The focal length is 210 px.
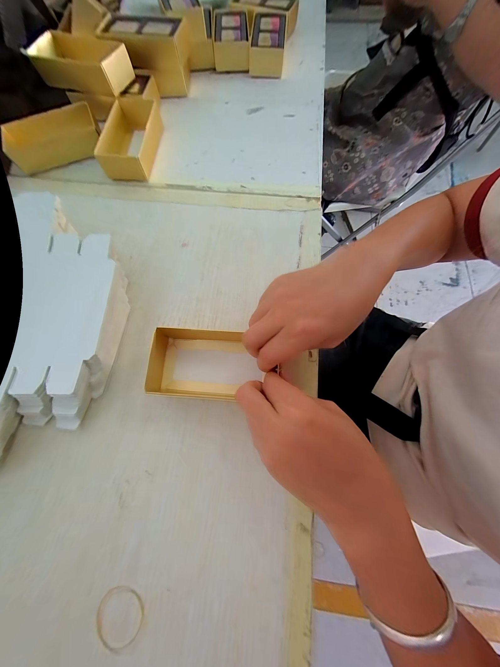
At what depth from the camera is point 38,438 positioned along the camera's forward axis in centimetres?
19.5

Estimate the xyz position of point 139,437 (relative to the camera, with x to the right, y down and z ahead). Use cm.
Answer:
(-10.2, 9.6, 19.7)

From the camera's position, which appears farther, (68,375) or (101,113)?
(101,113)

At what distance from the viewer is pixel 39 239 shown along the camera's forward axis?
0.222m

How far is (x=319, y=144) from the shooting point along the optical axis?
309 millimetres

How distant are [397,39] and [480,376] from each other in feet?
2.685

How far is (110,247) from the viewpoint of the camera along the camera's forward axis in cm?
21.7

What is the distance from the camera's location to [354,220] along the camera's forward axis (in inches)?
43.29

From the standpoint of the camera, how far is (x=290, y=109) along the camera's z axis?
0.332m

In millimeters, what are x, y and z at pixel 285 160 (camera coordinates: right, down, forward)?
(51, -250, 308)

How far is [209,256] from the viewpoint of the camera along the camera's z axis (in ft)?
0.836

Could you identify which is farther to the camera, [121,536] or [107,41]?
[107,41]

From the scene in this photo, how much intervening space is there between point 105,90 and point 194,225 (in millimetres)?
234

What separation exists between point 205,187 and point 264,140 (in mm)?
135

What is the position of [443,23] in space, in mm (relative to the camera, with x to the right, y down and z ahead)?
(398, -637, 438)

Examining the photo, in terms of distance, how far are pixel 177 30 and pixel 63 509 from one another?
1.974 feet

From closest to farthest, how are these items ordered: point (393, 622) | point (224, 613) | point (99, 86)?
point (393, 622) < point (224, 613) < point (99, 86)

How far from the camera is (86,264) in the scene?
0.211m

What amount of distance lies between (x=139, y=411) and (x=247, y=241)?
219mm

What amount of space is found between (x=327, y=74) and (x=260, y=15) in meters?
1.072

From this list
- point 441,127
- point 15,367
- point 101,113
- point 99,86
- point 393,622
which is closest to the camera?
point 393,622

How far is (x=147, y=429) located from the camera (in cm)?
19.8

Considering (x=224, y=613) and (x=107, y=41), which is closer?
(x=224, y=613)
